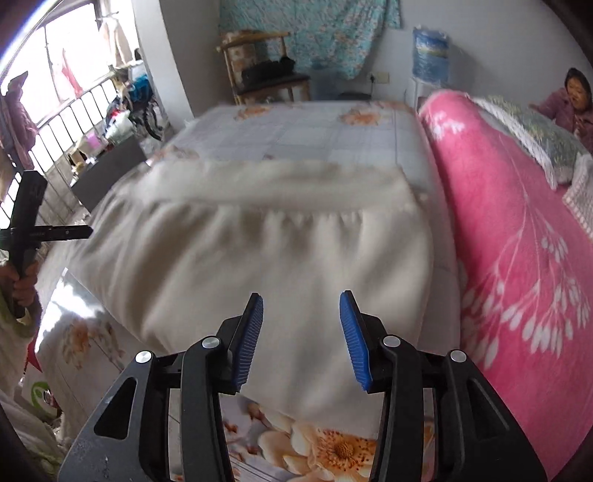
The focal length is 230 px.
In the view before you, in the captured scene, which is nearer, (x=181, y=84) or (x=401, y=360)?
(x=401, y=360)

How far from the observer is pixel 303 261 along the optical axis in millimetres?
171

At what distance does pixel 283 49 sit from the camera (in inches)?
40.33

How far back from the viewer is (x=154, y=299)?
167mm

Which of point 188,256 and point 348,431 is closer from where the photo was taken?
point 348,431

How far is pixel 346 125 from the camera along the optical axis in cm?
37.3

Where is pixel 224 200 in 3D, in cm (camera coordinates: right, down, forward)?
(-7.8, -4.2, 21.3)

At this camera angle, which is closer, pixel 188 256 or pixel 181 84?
pixel 188 256

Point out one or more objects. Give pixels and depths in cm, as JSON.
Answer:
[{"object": "floral-print bed", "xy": [315, 125], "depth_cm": 38.8}]

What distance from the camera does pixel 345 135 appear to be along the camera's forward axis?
13.74 inches

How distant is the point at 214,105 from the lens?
4.639 ft

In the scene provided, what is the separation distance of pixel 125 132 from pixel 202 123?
108.7cm

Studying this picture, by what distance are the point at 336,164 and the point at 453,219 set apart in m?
0.156

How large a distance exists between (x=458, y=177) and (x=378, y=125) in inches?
7.08

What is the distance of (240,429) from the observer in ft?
0.401

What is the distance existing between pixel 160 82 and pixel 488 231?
1.906 m

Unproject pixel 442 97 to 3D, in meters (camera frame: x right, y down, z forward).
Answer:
(0.328, -0.342, 0.377)

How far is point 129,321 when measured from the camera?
15.2cm
